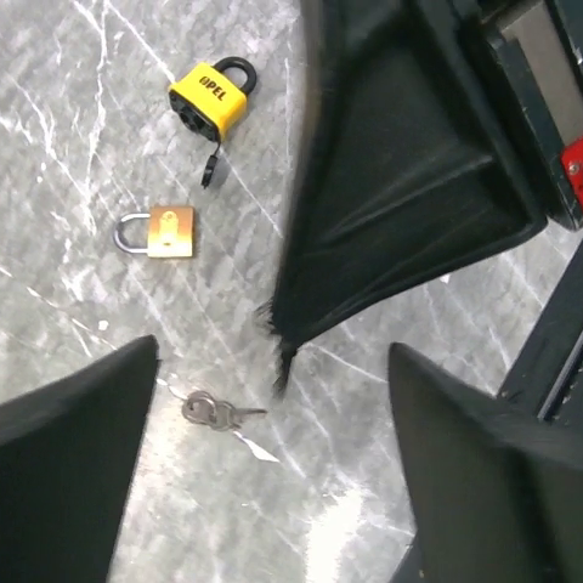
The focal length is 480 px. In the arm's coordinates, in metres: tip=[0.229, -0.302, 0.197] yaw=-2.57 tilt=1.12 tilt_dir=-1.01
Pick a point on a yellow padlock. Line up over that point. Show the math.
Yellow padlock: at (210, 96)
Where the gripper would land: (275, 382)
Offset right in the picture ≈ -0.050 m
Offset up in the picture ≈ 0.196 m
Picture right, in the arm's axes = (cos(yaw), sin(yaw)) = (cos(-2.57), sin(-2.57)) = (-0.841, -0.541)
Picture up, in the arm's axes = (-sin(yaw), cos(yaw)) = (0.541, -0.841)
Move = offset right × picture right + offset up × picture up = -0.050 × (-0.841, -0.541) + 0.196 × (0.541, -0.841) = (0.148, -0.138) m
Goal = tip + move = (0.229, -0.302) + (0.148, -0.138) = (0.377, -0.440) m
Length of the move = √(0.148² + (-0.138)²) = 0.202 m
Already lined up (within 0.02 m)? 0.202 ≥ 0.02, so no
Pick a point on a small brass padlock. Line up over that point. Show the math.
Small brass padlock: at (160, 232)
Where the gripper would land: (275, 382)
Offset right in the picture ≈ -0.082 m
Offset up in the picture ≈ 0.102 m
Picture right, in the arm's axes = (cos(yaw), sin(yaw)) = (cos(-2.57), sin(-2.57)) = (-0.841, -0.541)
Picture up, in the arm's axes = (-sin(yaw), cos(yaw)) = (0.541, -0.841)
Move = offset right × picture right + offset up × picture up = -0.082 × (-0.841, -0.541) + 0.102 × (0.541, -0.841) = (0.124, -0.041) m
Goal = tip + move = (0.229, -0.302) + (0.124, -0.041) = (0.353, -0.343) m
Length of the move = √(0.124² + (-0.041)²) = 0.131 m
Already lined up (within 0.02 m)? 0.131 ≥ 0.02, so no
